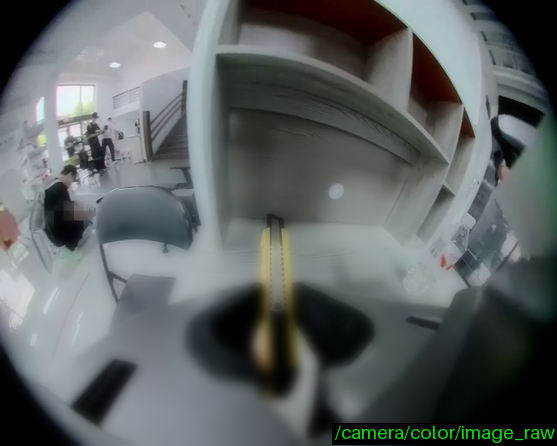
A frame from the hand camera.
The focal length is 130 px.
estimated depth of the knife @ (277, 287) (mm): 97
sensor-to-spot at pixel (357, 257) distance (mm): 339
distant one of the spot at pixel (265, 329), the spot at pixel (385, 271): spot at pixel (385, 271)
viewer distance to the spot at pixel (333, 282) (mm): 267
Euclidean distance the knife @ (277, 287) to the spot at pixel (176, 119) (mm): 5035
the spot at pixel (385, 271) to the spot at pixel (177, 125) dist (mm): 4954
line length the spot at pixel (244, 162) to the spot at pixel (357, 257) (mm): 397
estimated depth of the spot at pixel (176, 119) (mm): 2688
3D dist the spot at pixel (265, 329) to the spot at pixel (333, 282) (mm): 232
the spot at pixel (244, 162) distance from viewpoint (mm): 295
